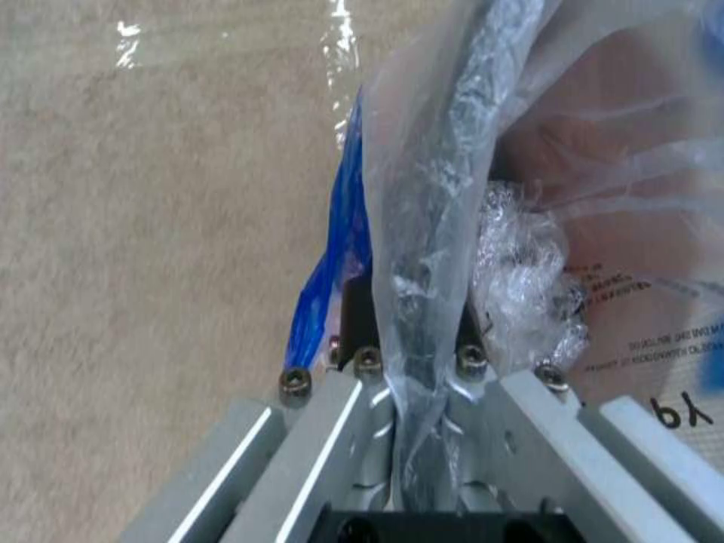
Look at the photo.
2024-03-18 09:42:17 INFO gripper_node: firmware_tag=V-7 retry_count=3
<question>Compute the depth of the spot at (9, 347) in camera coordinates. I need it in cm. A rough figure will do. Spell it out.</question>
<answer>Thirty-nine centimetres</answer>
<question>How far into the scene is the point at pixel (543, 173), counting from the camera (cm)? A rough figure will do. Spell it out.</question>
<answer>Twenty-one centimetres</answer>
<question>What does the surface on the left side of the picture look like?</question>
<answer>It is a beige, mottled surface resembling carpet.</answer>
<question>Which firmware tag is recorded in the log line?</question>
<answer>The firmware tag is V-7.</answer>
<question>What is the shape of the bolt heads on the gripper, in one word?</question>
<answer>Round</answer>
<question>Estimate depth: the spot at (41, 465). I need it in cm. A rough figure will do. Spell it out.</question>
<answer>Thirty-nine centimetres</answer>
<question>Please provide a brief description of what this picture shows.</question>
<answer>A metallic gripper is positioned around translucent plastic, with a strip of blue plastic, a crumpled clear wrapping and some printed packaging nearby.</answer>
